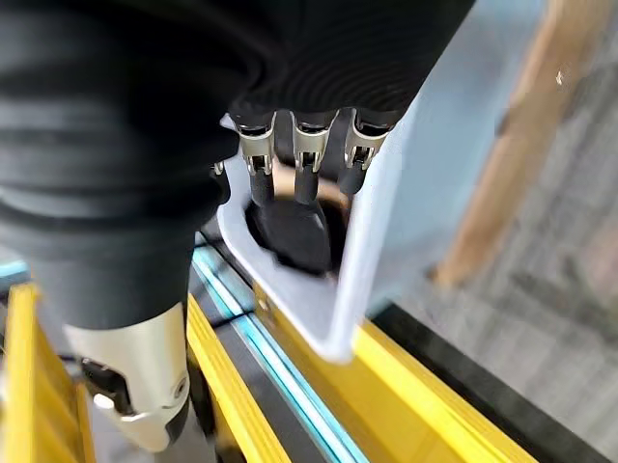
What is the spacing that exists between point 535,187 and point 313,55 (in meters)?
0.568

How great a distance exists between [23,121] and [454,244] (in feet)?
1.686

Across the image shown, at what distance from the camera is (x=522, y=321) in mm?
557

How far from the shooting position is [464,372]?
68.6cm

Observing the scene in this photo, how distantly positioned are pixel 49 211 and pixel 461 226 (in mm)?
493

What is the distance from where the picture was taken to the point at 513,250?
1.757ft

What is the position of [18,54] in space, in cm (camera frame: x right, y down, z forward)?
(-3.5, -2.5, 3.8)

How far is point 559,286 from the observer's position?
1.629ft

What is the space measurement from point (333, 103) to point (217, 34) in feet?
0.128

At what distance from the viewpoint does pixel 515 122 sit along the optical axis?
372 millimetres

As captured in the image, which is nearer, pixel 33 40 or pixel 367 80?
pixel 33 40

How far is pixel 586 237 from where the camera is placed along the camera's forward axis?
1.481 ft

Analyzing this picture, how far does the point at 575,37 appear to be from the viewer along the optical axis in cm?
34.6

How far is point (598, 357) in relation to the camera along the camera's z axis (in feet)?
1.570

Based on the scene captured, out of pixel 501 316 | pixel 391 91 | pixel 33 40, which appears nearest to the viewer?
pixel 33 40

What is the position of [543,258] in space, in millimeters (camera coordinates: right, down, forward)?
(409, 18, 504)

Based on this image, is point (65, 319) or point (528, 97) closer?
point (65, 319)

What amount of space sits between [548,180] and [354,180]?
478mm

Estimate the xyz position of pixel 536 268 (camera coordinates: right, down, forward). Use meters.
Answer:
(0.407, 0.037, 0.515)

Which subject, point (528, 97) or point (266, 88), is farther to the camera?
point (528, 97)

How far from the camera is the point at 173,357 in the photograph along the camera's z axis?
0.074 metres

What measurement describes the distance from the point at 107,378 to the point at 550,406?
2.478 feet

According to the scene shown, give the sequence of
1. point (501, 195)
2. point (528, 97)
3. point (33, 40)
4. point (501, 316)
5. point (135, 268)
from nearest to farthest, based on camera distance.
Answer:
point (33, 40)
point (135, 268)
point (528, 97)
point (501, 195)
point (501, 316)
